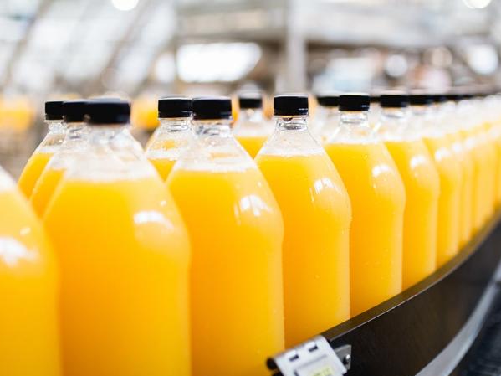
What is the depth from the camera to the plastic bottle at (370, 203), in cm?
94.1
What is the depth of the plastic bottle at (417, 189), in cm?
108.3
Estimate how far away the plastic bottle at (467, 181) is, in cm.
140.4
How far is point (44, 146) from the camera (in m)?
0.900
